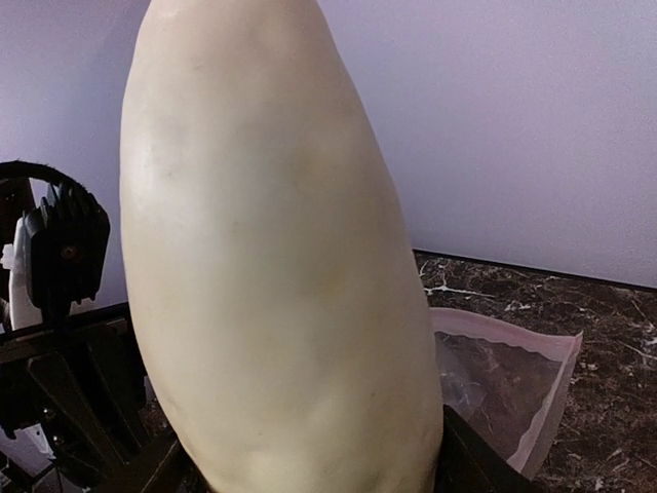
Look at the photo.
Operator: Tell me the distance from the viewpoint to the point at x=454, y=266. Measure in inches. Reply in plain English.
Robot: Approximately 25.7 inches.
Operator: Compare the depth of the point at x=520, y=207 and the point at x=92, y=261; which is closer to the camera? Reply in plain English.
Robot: That's the point at x=92, y=261.
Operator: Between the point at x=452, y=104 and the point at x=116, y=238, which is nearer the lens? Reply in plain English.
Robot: The point at x=452, y=104.
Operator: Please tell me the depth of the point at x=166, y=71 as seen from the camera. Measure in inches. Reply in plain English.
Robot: About 2.2 inches.
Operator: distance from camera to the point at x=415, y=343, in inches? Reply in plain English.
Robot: I'd estimate 2.6 inches.
